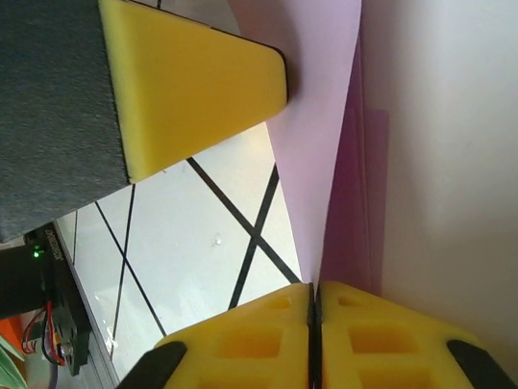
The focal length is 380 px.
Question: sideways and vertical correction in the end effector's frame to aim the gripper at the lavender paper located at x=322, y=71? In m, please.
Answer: 0.002 m right, then 0.050 m up.

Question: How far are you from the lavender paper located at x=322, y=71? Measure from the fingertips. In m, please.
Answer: 0.057 m.

